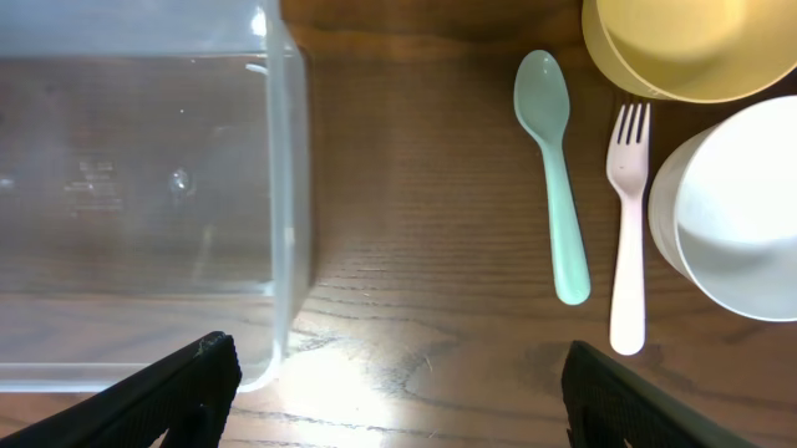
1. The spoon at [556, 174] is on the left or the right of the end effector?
Right, as far as I can tell.
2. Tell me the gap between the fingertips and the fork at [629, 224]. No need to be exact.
Looks like 9 in.
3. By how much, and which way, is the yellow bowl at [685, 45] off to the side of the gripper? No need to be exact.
Just about 7 in right.
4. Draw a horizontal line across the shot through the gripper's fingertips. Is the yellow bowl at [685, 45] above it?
Yes.
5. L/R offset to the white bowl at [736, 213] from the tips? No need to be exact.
Approximately 9 in right.
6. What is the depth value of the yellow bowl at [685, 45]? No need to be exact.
Roughly 10 in.
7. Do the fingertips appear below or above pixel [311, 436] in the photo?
The fingertips appear above pixel [311, 436] in the photo.
